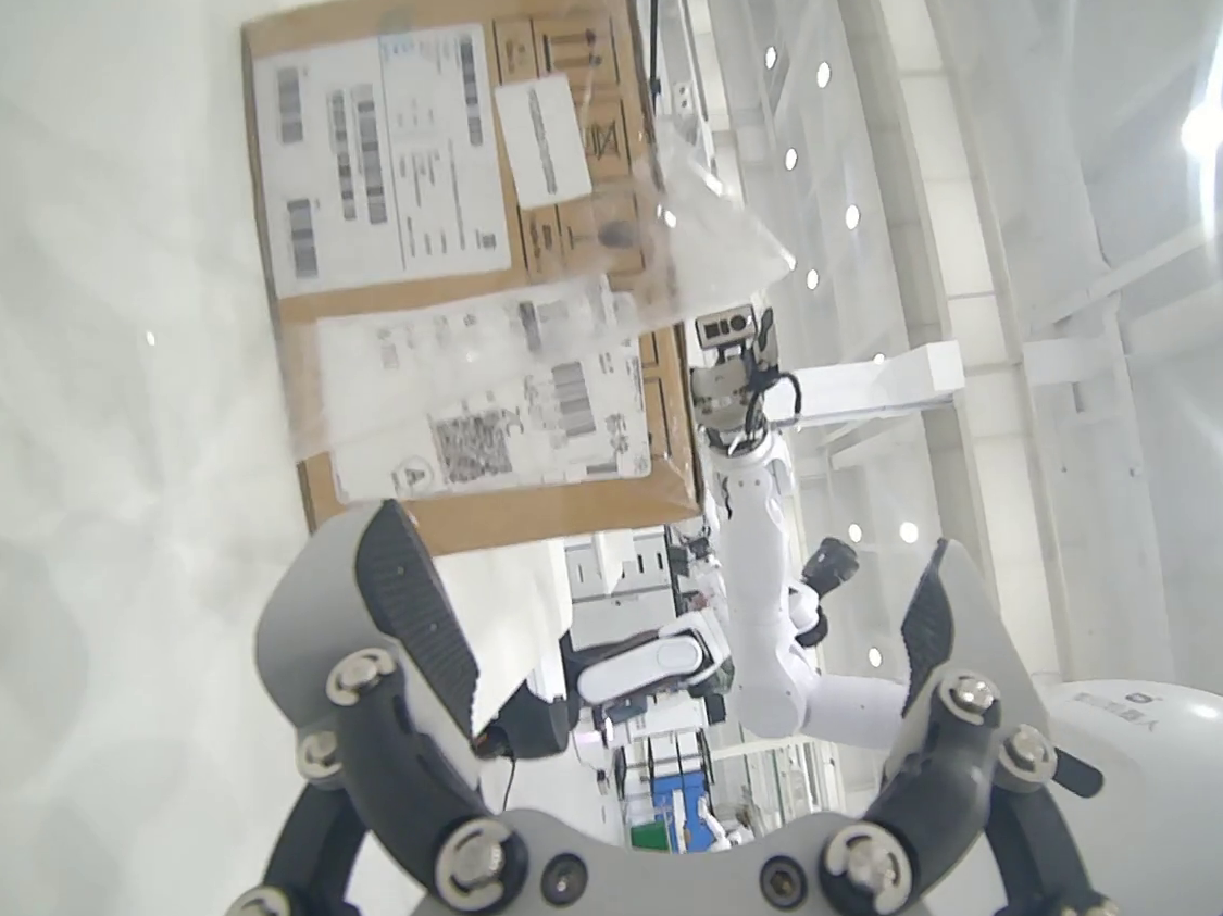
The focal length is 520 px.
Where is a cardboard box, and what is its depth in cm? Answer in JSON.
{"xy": [428, 202], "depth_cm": 20.2}
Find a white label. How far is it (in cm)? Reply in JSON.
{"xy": [376, 134], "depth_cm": 19.9}
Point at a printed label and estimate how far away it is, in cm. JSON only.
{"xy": [569, 421], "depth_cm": 21.3}
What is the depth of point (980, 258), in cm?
537.1
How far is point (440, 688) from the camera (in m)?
0.091
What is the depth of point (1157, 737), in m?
0.338
